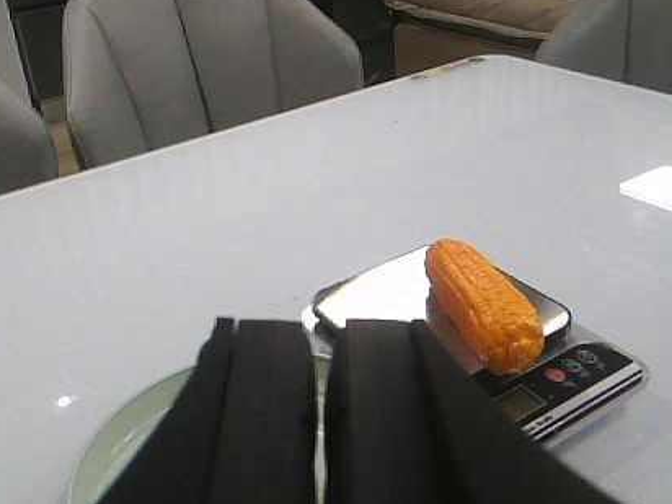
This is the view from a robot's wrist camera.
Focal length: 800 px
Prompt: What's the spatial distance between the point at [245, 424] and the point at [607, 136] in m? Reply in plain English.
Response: Approximately 0.873 metres.

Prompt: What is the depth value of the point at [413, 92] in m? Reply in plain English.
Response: Maybe 1.076 metres.

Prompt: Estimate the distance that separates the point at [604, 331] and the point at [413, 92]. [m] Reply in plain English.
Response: I'd say 0.568 metres.

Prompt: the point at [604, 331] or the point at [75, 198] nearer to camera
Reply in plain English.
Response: The point at [604, 331].

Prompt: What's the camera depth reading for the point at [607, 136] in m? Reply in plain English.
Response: The point at [607, 136] sits about 0.893 metres away.

